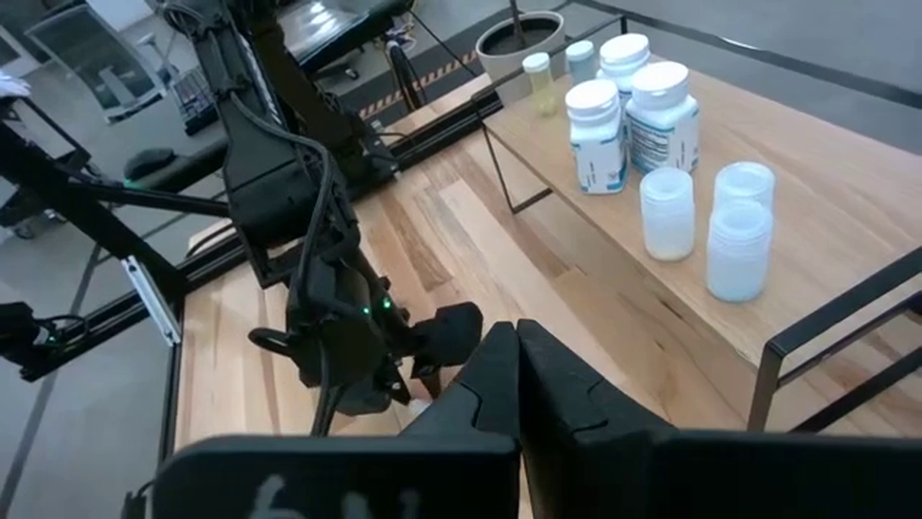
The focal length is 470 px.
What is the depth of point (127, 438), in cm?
183.0
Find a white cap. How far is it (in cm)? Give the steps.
Position in the image: (660, 80)
Edge pixels: (633, 85), (687, 85)
Apparent size = 687 - 633 = 54 px
Actual size ≈ 3.8 cm
Depth = focal length × actual size / apparent size = 470 × 3.8 / 54 = 33.1 cm
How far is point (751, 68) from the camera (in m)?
2.187
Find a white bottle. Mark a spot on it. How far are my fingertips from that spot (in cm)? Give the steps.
Where the fingertips would meet: pixel (513, 343), depth ≈ 10.9 cm
White bottle: pixel (660, 110), depth ≈ 34.4 cm
Forward = object depth - fingertip depth = 34.4 - 10.9 = 23.5 cm
Right of the fingertips ≈ 13.2 cm
Down from the fingertips ≈ -13.3 cm
Distance = √(forward² + right² + down²) = √(23.5² + 13.2² + (-13.3)²) = 30.1 cm
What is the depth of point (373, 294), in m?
0.401
